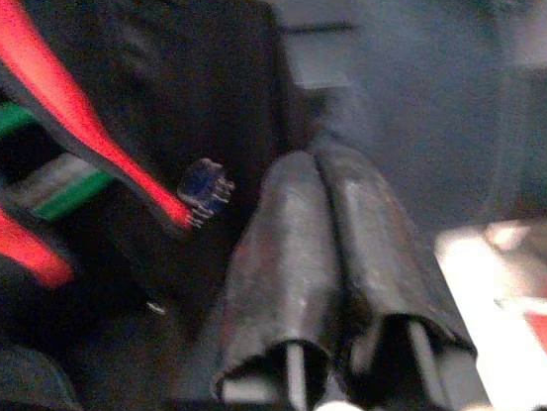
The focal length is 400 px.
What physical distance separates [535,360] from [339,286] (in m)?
0.947

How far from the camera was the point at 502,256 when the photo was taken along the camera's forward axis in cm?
87.0

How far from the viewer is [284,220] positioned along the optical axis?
6.2 cm

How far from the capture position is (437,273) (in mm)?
61

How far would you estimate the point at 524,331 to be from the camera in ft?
2.695

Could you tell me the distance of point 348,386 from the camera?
0.065 metres

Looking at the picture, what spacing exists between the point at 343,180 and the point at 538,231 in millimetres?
956

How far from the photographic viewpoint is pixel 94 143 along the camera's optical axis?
0.458 ft

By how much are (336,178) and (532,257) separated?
0.981 metres

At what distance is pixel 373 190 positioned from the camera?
6.8 centimetres

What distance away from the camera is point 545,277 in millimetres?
855

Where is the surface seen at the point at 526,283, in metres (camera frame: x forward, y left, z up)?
(0.850, -0.538, -0.166)

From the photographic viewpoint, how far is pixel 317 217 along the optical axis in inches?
2.50

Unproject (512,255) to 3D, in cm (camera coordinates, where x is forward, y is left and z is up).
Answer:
(87.0, -52.2, -10.7)

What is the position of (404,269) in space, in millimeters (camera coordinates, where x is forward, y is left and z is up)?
(59, -19, -9)
